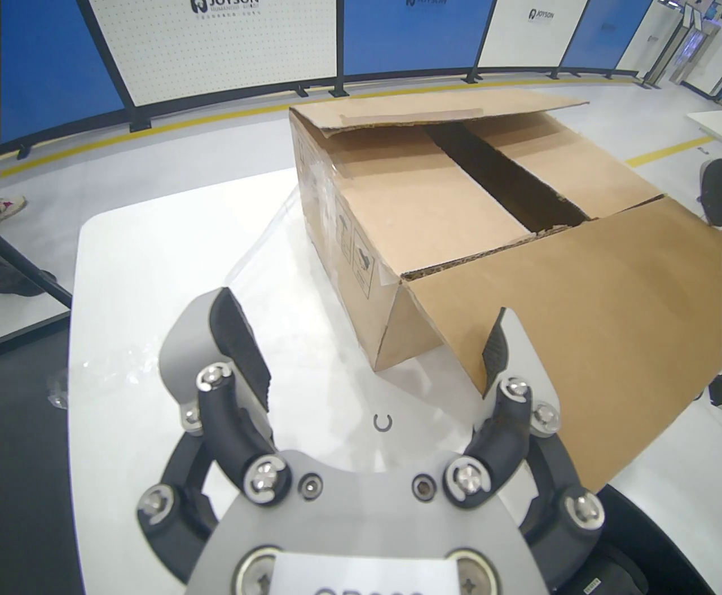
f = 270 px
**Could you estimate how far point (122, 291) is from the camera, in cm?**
About 31.6 cm

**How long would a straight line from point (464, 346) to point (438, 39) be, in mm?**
About 3179 mm

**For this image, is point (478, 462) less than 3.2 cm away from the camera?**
No

